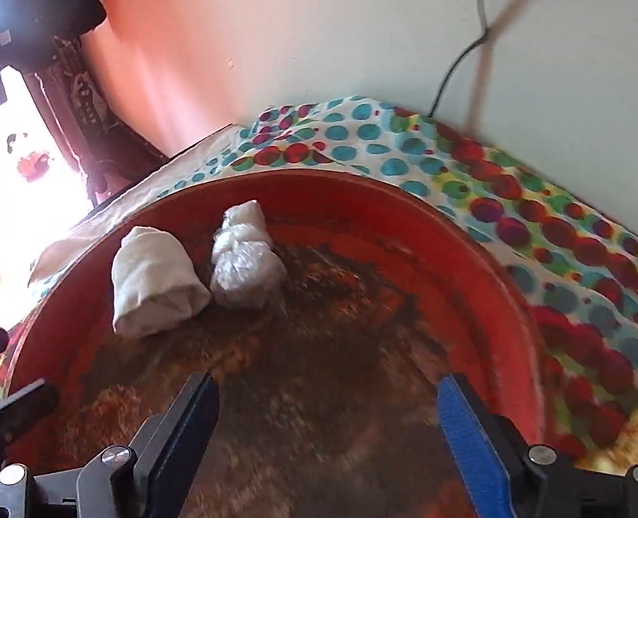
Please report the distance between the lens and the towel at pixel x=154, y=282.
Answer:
The towel at pixel x=154, y=282 sits about 216 mm away.
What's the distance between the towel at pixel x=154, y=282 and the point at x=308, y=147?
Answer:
Roughly 213 mm.
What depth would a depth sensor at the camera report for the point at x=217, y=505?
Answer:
It's roughly 167 mm from the lens.
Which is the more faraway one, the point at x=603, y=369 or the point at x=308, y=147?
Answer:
The point at x=308, y=147, it's more distant.
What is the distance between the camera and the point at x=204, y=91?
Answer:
Somewhere near 779 mm.
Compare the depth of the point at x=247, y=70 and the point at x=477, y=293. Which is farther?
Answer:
My answer is the point at x=247, y=70.
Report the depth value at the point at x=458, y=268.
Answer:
226 mm.
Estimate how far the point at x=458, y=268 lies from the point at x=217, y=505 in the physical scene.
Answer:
About 195 mm, straight-line.
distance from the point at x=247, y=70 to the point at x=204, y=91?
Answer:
About 231 mm apart.
